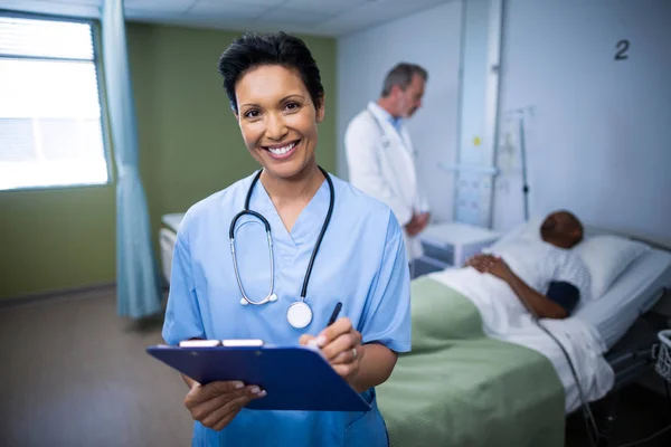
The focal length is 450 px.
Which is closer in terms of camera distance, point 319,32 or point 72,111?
point 72,111

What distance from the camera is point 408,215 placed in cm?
238

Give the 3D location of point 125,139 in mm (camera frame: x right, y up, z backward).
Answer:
(-1342, 540, -2852)

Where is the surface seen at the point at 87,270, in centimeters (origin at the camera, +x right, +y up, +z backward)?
(-200, -38, -360)

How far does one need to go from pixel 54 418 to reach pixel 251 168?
2.54 m

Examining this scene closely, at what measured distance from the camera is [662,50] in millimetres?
2027

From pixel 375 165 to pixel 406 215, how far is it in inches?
12.4

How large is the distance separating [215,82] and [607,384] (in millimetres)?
3511

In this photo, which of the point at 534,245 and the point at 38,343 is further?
the point at 38,343

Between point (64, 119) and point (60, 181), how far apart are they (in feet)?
1.55

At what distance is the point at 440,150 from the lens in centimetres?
327

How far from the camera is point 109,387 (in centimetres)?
231

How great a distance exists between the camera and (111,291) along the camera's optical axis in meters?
3.67

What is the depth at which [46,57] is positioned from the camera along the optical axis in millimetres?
3225

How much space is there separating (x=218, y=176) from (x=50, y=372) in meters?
2.06

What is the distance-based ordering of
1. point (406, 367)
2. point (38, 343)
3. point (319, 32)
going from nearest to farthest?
point (406, 367)
point (38, 343)
point (319, 32)

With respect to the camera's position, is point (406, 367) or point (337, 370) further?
point (406, 367)

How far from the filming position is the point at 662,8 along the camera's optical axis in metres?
2.01

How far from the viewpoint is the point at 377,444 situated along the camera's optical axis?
0.89 meters

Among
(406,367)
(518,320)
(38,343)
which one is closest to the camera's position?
(406,367)

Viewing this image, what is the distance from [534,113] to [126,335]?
9.47 ft

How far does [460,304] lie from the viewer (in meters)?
1.75

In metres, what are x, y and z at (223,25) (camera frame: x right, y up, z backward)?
(-0.91, 1.61, -3.62)
